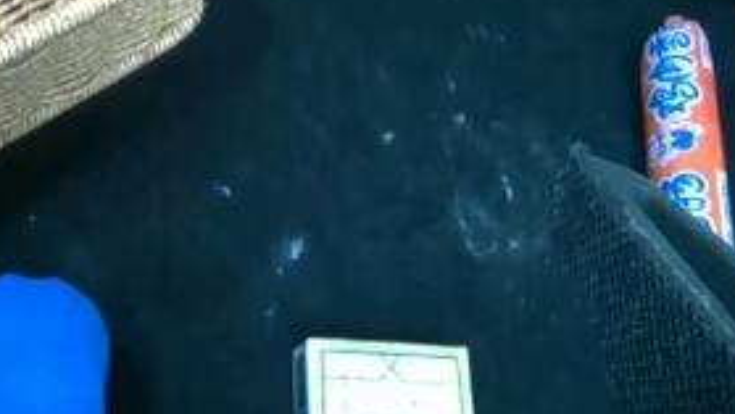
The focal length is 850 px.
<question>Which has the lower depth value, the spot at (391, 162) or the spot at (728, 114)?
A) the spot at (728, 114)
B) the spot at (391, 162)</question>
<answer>B)</answer>
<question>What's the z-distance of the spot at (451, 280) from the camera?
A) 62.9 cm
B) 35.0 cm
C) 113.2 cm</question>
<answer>B)</answer>
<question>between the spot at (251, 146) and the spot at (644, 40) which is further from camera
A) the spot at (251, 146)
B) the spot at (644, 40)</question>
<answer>B)</answer>
